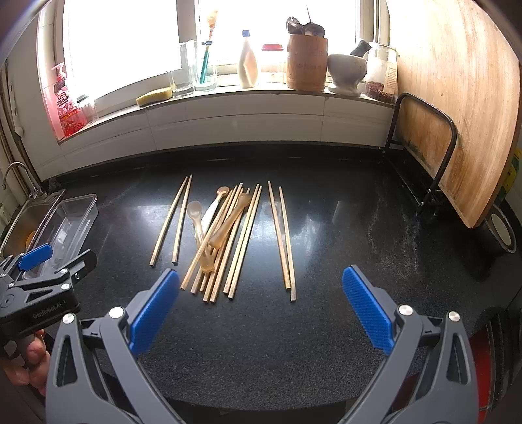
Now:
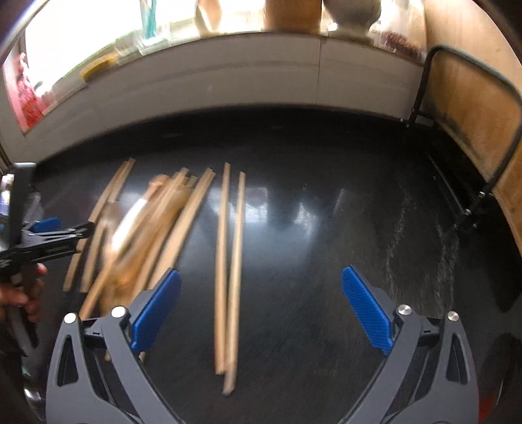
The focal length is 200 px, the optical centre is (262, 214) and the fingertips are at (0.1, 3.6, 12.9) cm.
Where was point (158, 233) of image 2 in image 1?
[234, 222]
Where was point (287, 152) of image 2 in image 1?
[304, 175]
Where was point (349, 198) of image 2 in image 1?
[345, 207]
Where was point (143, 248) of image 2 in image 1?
[226, 229]
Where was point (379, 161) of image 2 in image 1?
[363, 179]
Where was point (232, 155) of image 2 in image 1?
[266, 176]
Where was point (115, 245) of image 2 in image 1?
[203, 228]
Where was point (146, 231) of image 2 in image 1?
[227, 220]
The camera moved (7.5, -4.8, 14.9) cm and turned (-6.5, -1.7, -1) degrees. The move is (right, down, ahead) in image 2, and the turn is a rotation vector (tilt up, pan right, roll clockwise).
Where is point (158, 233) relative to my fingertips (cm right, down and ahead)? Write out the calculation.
In image 1: (234, 222)
Lens distortion: too large to triangulate
Depth by eye: about 19.4 cm
Right of the camera: about -11.3 cm
Down from the camera: about 2.1 cm
From the fingertips = (right, down, depth) - fingertips = (-11.3, 2.1, 19.4) - (0.1, 3.6, 12.9) = (-11.4, -1.5, 6.5) cm
Between the fingers? no
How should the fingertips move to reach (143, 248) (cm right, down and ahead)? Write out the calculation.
In image 1: (226, 229)
Lens distortion: too large to triangulate
Depth by eye: about 18.0 cm
Right of the camera: about -12.5 cm
Down from the camera: about 3.5 cm
From the fingertips = (right, down, depth) - fingertips = (-12.5, 3.5, 18.0) - (0.1, 3.6, 12.9) = (-12.6, -0.1, 5.1) cm
Between the fingers? no
